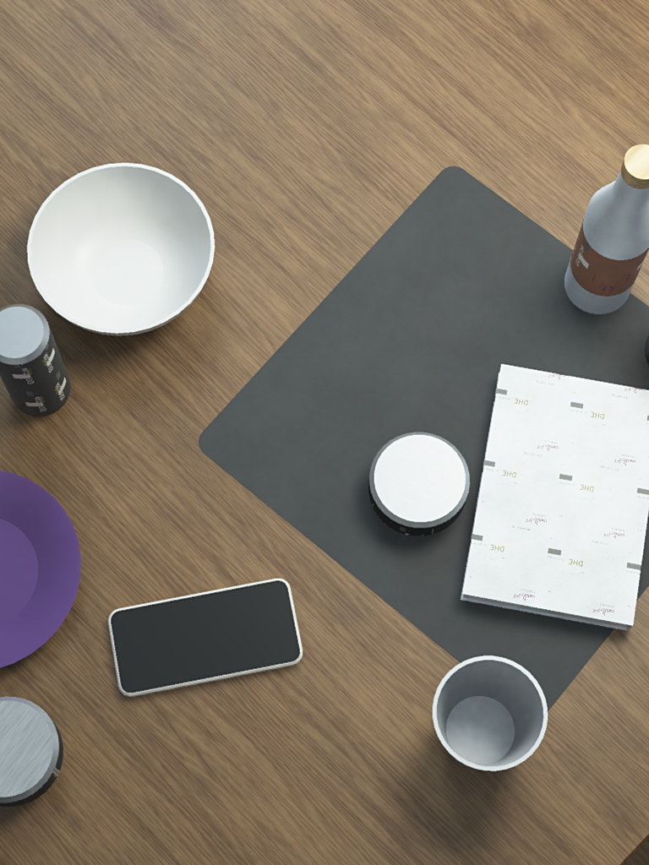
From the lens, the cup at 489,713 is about 1.4 meters away.
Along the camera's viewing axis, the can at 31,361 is 1.4 meters out.
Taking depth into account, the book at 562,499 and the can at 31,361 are 0.5 meters apart.
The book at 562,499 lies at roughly 1.5 meters from the camera.
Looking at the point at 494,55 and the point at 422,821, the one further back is the point at 494,55.
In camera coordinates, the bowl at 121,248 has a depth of 1.6 meters.
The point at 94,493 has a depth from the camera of 1.5 meters.
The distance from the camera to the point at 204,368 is 1.5 meters.
